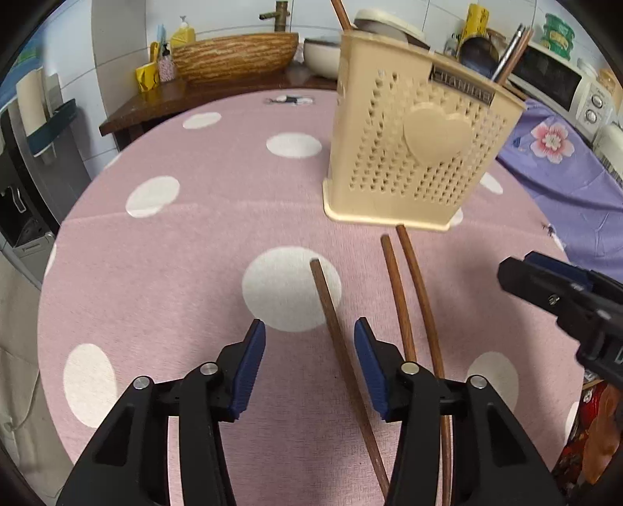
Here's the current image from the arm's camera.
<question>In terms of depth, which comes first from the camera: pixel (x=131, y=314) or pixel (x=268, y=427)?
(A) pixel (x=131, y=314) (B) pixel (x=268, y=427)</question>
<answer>B</answer>
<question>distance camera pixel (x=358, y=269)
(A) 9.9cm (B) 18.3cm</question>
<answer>B</answer>
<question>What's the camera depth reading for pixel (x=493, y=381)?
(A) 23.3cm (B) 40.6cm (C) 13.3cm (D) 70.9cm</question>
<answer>C</answer>
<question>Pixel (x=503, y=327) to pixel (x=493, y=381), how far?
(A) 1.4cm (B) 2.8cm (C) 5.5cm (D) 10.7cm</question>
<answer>C</answer>
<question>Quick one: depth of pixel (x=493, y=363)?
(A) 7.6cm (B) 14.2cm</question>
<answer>B</answer>
